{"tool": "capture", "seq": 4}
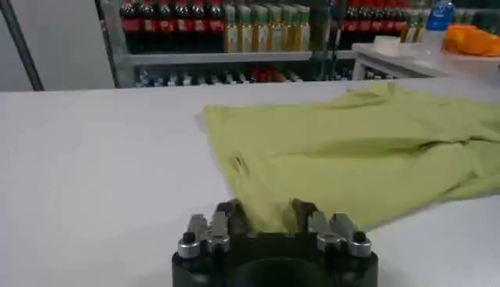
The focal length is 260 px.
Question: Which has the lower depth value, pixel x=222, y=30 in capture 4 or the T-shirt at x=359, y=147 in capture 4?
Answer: the T-shirt at x=359, y=147 in capture 4

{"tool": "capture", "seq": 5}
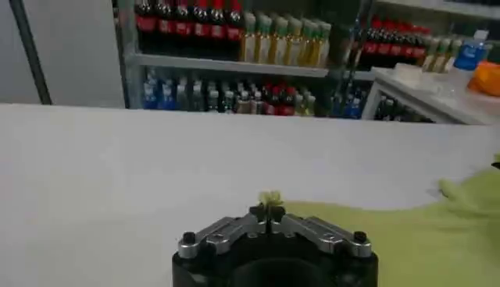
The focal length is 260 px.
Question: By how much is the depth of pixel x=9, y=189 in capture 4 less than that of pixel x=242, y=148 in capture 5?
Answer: 15.7 centimetres

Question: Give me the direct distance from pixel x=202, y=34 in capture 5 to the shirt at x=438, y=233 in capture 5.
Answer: roughly 104.7 centimetres

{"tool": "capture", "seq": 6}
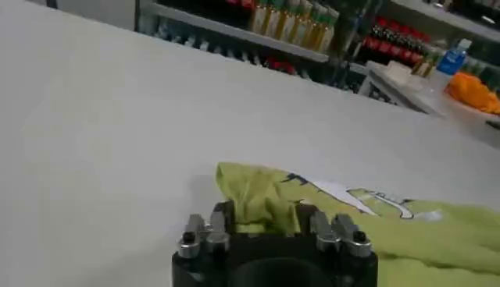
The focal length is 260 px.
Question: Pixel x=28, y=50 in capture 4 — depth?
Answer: roughly 150.8 centimetres

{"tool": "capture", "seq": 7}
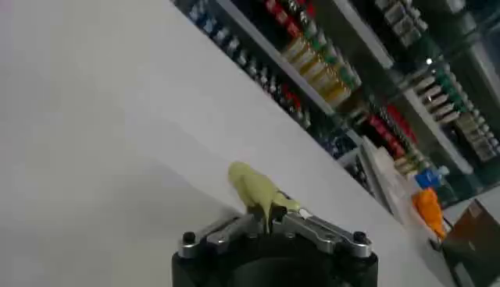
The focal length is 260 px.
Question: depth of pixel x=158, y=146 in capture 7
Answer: roughly 27.2 centimetres

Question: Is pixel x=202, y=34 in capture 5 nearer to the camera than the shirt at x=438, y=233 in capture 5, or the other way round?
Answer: the shirt at x=438, y=233 in capture 5

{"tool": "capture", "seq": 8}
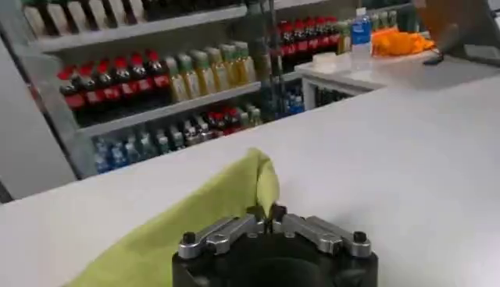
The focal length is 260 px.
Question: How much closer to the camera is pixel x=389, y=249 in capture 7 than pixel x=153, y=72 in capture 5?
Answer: 73.0 centimetres

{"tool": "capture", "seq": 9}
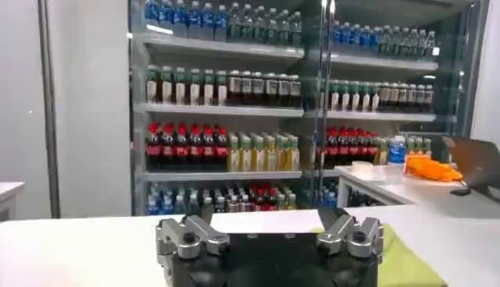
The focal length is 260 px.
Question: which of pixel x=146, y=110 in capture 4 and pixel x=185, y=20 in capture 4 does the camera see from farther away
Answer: pixel x=185, y=20 in capture 4

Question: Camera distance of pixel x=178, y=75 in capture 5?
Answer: roughly 131.0 centimetres

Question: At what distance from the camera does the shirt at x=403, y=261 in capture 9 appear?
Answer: roughly 50.9 centimetres

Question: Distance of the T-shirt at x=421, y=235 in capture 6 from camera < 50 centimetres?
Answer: yes

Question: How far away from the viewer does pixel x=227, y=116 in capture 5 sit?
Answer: roughly 49.7 centimetres

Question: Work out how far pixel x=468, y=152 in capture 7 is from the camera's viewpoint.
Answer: roughly 158.8 centimetres

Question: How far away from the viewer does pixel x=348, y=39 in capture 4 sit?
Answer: roughly 133.3 centimetres

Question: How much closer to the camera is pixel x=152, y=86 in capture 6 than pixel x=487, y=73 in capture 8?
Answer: 30.3 centimetres

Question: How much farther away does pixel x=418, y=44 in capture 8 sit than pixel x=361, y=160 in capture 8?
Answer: roughly 62.5 centimetres

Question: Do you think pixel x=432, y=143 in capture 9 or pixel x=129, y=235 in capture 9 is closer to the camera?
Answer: pixel x=129, y=235 in capture 9

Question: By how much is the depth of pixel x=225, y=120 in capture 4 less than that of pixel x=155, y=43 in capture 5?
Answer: 68.3 centimetres

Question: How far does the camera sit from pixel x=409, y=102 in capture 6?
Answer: roughly 94.5 centimetres

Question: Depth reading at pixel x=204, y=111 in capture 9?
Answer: roughly 137.3 centimetres

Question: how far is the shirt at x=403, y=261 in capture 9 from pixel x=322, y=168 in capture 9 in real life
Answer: roughly 100.7 centimetres

